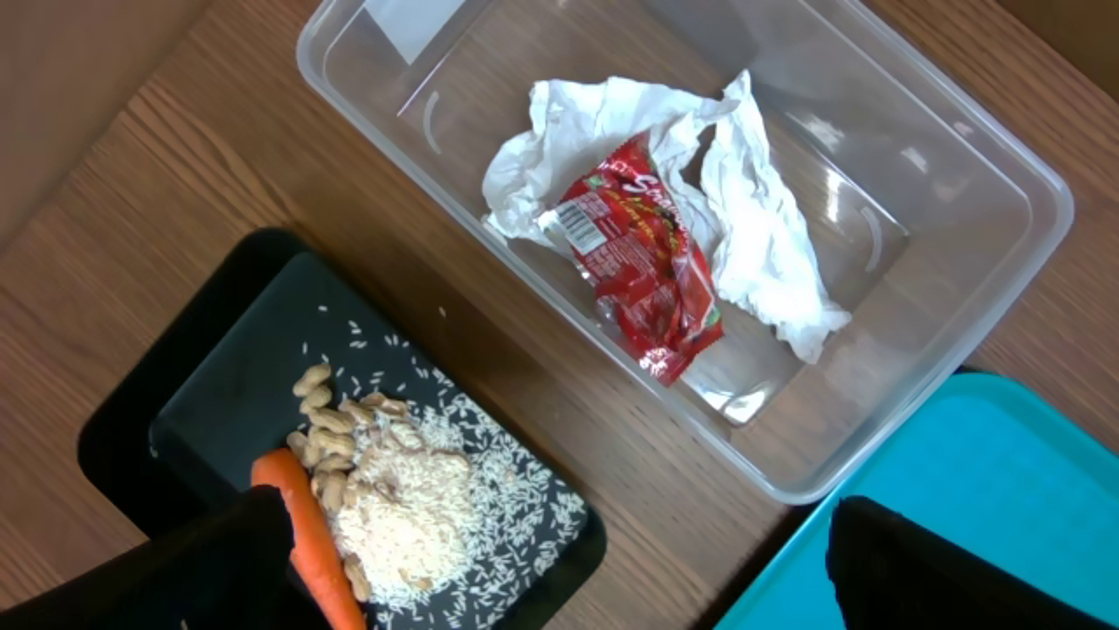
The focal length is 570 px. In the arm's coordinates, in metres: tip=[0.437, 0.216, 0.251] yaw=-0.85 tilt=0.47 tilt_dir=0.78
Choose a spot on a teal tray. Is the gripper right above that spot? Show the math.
Teal tray: at (988, 469)
Spot straight below the gripper: (571, 378)
Gap right in the picture ≈ 0.248 m
Gap up in the picture ≈ -0.050 m
Picture right, in the arm's axes = (cos(yaw), sin(yaw)) = (cos(-0.85), sin(-0.85)) = (0.660, -0.751)
Picture up, in the arm's axes = (-sin(yaw), cos(yaw)) = (0.751, 0.660)
Move = gap right · picture right + gap up · picture up = 0.248 · (0.660, -0.751) + (-0.050) · (0.751, 0.660) = (0.126, -0.219) m
New position = tip + move = (0.437, 0.216) + (0.126, -0.219) = (0.563, -0.003) m
Distance to move = √(0.126² + (-0.219)²) = 0.253 m
Lined up (within 0.02 m)? 0.253 ≥ 0.02, so no
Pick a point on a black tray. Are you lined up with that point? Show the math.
Black tray: at (187, 382)
Spot straight below the gripper: (571, 378)
Gap right in the picture ≈ -0.243 m
Gap up in the picture ≈ -0.007 m
Picture right, in the arm's axes = (cos(yaw), sin(yaw)) = (cos(-0.85), sin(-0.85)) = (0.660, -0.751)
Picture up, in the arm's axes = (-sin(yaw), cos(yaw)) = (0.751, 0.660)
Move = gap right · picture right + gap up · picture up = -0.243 · (0.660, -0.751) + (-0.007) · (0.751, 0.660) = (-0.166, 0.178) m
New position = tip + move = (0.437, 0.216) + (-0.166, 0.178) = (0.271, 0.394) m
Distance to move = √((-0.166)² + 0.178²) = 0.243 m
Lined up (within 0.02 m)? 0.243 ≥ 0.02, so no
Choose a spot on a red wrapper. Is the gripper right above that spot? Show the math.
Red wrapper: at (616, 216)
Spot straight below the gripper: (571, 378)
Gap right in the picture ≈ 0.023 m
Gap up in the picture ≈ 0.089 m
Picture right, in the arm's axes = (cos(yaw), sin(yaw)) = (cos(-0.85), sin(-0.85)) = (0.660, -0.751)
Picture up, in the arm's axes = (-sin(yaw), cos(yaw)) = (0.751, 0.660)
Move = gap right · picture right + gap up · picture up = 0.023 · (0.660, -0.751) + 0.089 · (0.751, 0.660) = (0.082, 0.041) m
New position = tip + move = (0.437, 0.216) + (0.082, 0.041) = (0.519, 0.257) m
Distance to move = √(0.082² + 0.041²) = 0.092 m
Lined up (within 0.02 m)? 0.092 ≥ 0.02, so no
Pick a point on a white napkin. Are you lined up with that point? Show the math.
White napkin: at (743, 219)
Spot straight below the gripper: (571, 378)
Gap right in the picture ≈ 0.095 m
Gap up in the picture ≈ 0.093 m
Picture right, in the arm's axes = (cos(yaw), sin(yaw)) = (cos(-0.85), sin(-0.85)) = (0.660, -0.751)
Picture up, in the arm's axes = (-sin(yaw), cos(yaw)) = (0.751, 0.660)
Move = gap right · picture right + gap up · picture up = 0.095 · (0.660, -0.751) + 0.093 · (0.751, 0.660) = (0.133, -0.010) m
New position = tip + move = (0.437, 0.216) + (0.133, -0.010) = (0.570, 0.206) m
Distance to move = √(0.133² + (-0.010)²) = 0.133 m
Lined up (within 0.02 m)? 0.133 ≥ 0.02, so no
